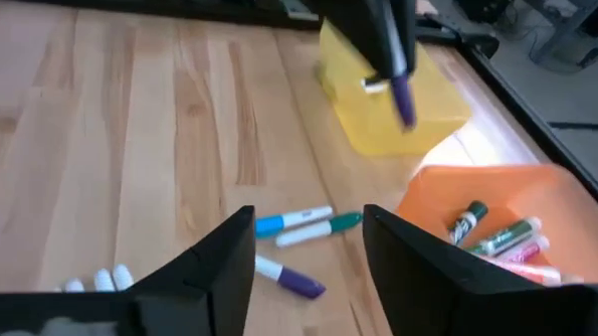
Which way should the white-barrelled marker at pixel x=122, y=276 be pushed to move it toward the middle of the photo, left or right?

Right

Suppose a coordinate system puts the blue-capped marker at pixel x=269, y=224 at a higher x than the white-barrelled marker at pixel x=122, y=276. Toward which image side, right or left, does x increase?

Right

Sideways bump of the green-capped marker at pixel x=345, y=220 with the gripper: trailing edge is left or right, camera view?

Left

